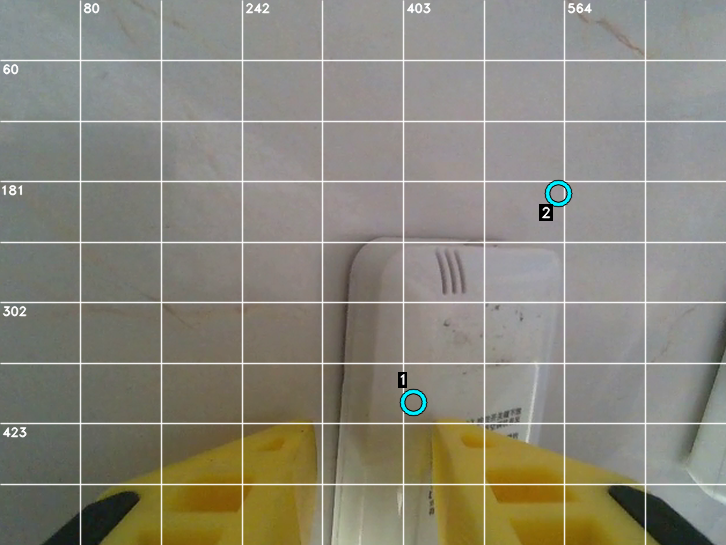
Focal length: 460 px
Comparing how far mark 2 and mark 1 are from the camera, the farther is mark 2.
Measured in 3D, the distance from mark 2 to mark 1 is 3 in.
